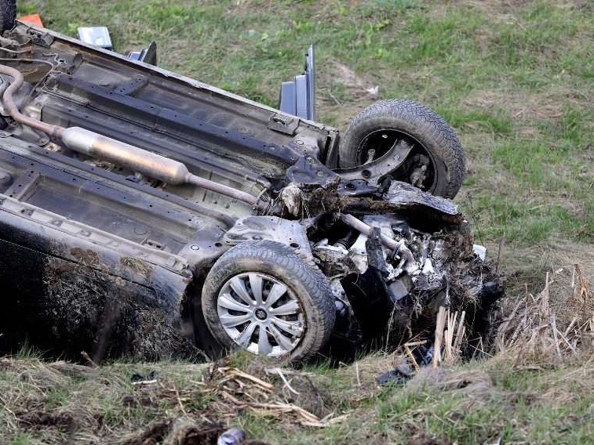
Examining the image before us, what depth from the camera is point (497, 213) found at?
47.9 ft

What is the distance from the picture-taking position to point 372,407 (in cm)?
897

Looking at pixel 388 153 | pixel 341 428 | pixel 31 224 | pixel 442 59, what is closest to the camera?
pixel 341 428

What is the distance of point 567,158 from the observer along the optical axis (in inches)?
629

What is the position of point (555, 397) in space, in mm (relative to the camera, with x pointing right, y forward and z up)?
(1329, 8835, -900)

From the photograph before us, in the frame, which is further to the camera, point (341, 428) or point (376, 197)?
point (376, 197)

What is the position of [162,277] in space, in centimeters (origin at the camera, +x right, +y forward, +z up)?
(-77, 982, -32)

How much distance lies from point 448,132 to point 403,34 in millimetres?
7049

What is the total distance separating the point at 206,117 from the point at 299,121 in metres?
0.70

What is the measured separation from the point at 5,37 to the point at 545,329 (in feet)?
18.9

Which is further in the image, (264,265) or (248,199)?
(248,199)

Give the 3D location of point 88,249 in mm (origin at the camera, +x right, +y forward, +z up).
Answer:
(-1218, 10026, -158)

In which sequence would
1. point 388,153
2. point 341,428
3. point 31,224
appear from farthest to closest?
1. point 388,153
2. point 31,224
3. point 341,428

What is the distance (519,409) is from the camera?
28.1ft

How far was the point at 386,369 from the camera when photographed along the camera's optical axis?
971 centimetres

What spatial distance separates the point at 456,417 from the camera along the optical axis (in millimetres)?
8426

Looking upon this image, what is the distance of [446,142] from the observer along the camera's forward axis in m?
12.0

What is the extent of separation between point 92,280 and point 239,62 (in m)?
8.46

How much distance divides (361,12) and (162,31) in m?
2.24

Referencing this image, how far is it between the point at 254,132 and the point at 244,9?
7120mm

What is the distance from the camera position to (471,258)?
11.1 m

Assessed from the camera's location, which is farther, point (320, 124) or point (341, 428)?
point (320, 124)

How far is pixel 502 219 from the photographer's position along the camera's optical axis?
573 inches
